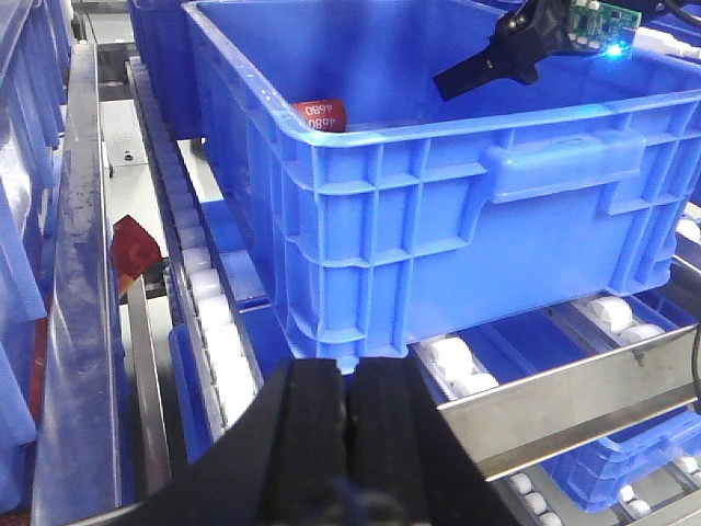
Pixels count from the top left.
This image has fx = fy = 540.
how far is it point 31,481 to the capacitor seen at 319,113
[inches]
Answer:
19 in
Does the capacitor seen at 319,113 appear deeper in the image than the blue bin seen at 460,197? Yes or no?
Answer:
Yes
How much farther than point 506,168 is point 259,232 from the camera? [inches]
Answer:
5 in
